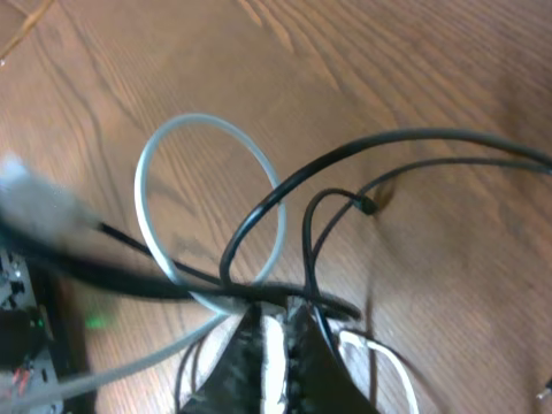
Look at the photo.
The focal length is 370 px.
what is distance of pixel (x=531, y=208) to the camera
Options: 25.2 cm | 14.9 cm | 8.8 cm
25.2 cm
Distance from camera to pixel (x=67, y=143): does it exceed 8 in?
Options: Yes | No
Yes
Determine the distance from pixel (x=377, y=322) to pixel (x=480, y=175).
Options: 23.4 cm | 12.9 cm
12.9 cm
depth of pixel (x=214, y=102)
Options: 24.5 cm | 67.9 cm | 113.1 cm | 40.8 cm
40.8 cm
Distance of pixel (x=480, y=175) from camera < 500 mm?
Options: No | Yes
Yes
